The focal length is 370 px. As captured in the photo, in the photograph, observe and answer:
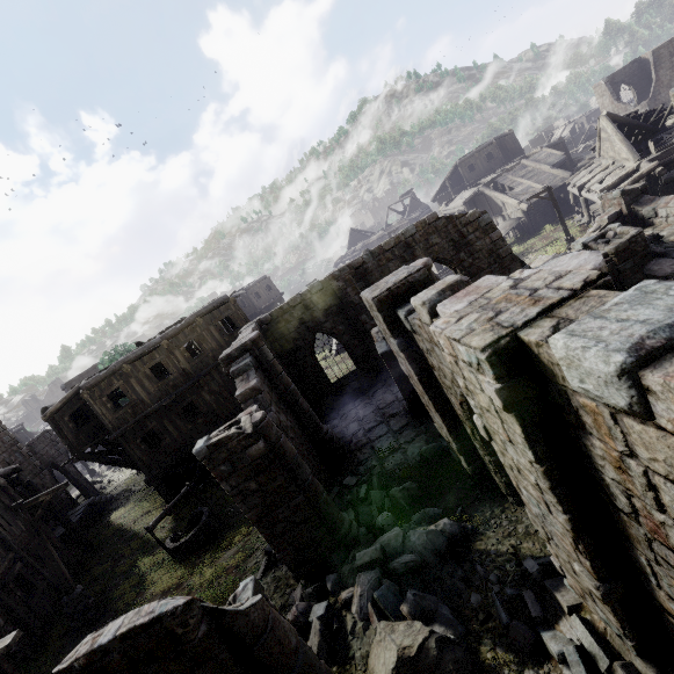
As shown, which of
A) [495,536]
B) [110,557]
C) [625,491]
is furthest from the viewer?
[110,557]

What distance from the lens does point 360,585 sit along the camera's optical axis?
23.3 feet

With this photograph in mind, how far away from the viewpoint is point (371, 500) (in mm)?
10936

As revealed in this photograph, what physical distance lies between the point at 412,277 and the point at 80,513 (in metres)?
26.5

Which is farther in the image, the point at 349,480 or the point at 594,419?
the point at 349,480

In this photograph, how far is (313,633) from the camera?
22.8 feet

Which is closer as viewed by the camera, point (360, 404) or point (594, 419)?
point (594, 419)

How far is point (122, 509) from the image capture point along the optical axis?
74.5 feet

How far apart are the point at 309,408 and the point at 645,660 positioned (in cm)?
1115

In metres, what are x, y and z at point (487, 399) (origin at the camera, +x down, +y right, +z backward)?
(0.65, 1.56, -3.86)

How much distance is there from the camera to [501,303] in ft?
12.6

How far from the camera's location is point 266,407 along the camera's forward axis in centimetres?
1140

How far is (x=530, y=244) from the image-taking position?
105 feet

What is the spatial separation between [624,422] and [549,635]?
4.55m

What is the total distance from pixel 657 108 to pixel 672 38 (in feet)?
70.9

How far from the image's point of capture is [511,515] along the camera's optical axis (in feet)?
25.9

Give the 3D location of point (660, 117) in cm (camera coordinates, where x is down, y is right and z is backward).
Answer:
(-1535, 2267, -2663)

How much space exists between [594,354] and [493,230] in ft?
58.7

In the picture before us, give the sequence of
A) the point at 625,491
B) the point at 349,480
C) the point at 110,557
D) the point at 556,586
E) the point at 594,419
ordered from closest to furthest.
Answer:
the point at 594,419 < the point at 625,491 < the point at 556,586 < the point at 349,480 < the point at 110,557

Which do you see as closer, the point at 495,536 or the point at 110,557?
the point at 495,536

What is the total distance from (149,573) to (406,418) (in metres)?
11.5

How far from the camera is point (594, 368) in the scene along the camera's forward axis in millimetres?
2365

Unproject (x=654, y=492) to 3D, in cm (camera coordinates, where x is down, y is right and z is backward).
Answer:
(111, 226, -264)
